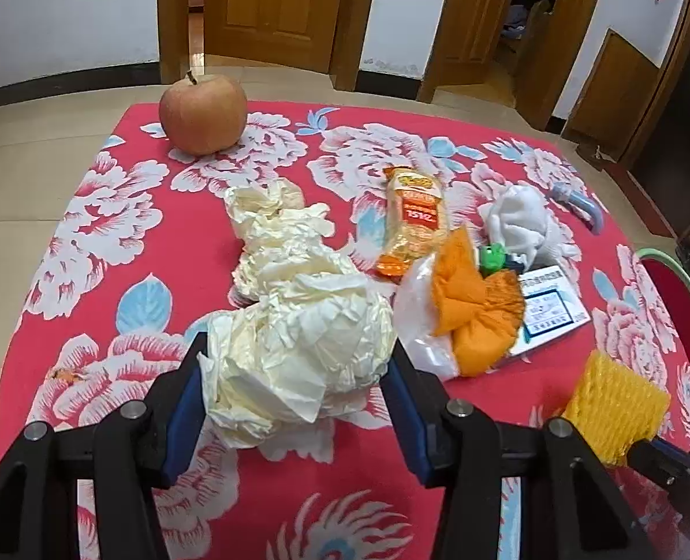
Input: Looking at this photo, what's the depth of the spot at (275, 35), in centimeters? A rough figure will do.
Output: About 158 cm.
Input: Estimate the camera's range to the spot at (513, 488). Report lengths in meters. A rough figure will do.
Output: About 0.15 m.
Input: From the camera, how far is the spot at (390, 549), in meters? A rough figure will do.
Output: About 0.12 m.
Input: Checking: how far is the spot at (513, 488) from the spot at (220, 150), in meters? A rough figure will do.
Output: About 0.31 m.
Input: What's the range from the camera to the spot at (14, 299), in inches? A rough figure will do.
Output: About 26 in.
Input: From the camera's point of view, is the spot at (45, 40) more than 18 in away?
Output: Yes.
